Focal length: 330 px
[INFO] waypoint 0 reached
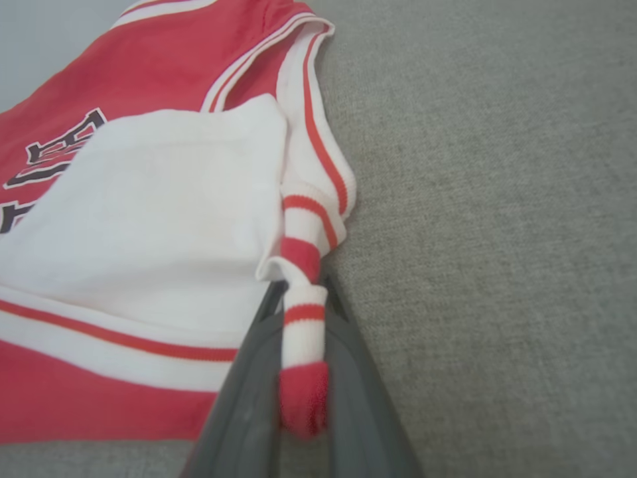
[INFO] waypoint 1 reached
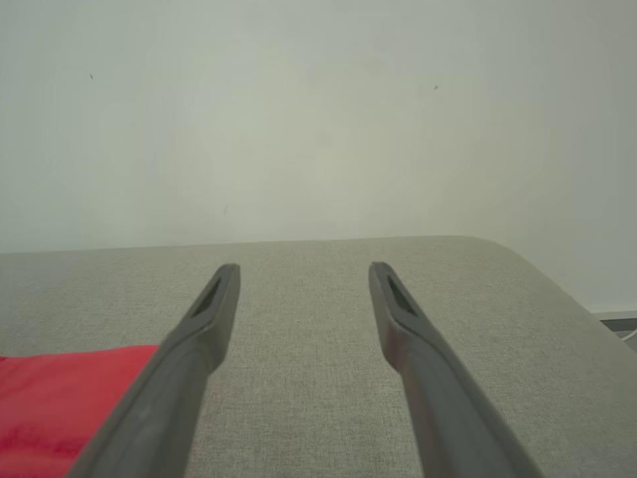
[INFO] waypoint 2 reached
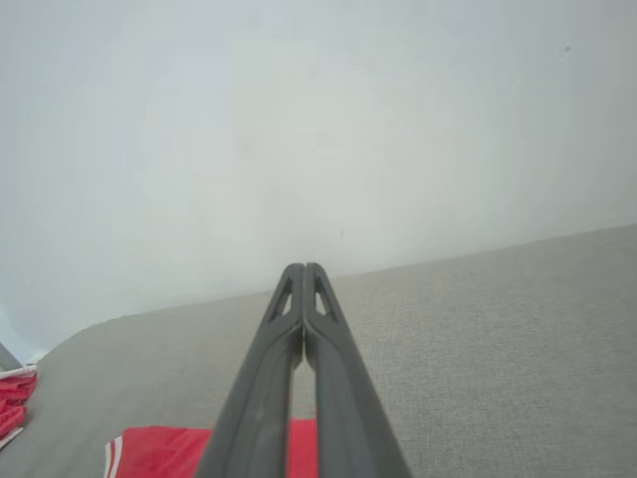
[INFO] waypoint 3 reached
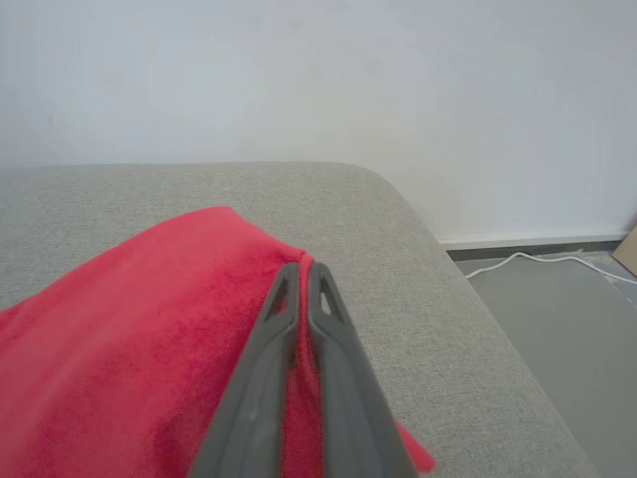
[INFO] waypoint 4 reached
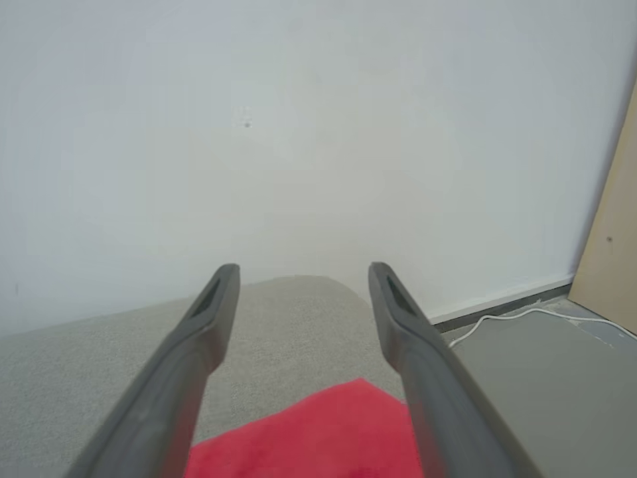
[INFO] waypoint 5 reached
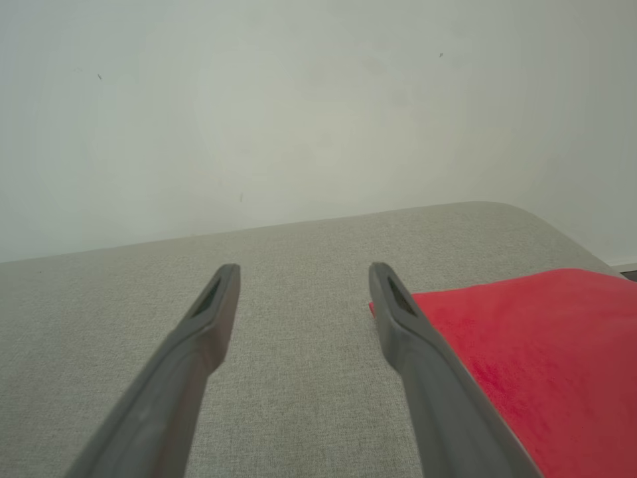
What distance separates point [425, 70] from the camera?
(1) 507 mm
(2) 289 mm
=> 1
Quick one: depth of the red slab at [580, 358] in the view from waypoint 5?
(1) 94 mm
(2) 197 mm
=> 2
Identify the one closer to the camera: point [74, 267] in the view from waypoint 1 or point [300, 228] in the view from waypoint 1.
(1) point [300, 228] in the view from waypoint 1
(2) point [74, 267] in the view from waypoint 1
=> 2
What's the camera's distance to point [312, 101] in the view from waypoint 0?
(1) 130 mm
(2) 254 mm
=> 1
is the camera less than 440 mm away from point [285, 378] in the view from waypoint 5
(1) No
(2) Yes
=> 2
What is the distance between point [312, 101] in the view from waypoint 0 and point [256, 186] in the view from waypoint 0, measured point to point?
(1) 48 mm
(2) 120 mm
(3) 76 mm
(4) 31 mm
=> 1
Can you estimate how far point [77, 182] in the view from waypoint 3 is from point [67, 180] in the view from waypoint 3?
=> 8 mm
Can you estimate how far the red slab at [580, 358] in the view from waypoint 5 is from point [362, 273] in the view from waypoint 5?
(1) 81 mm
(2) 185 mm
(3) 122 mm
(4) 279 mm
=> 2
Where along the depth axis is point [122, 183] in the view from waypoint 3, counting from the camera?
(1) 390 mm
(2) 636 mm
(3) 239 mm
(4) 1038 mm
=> 3
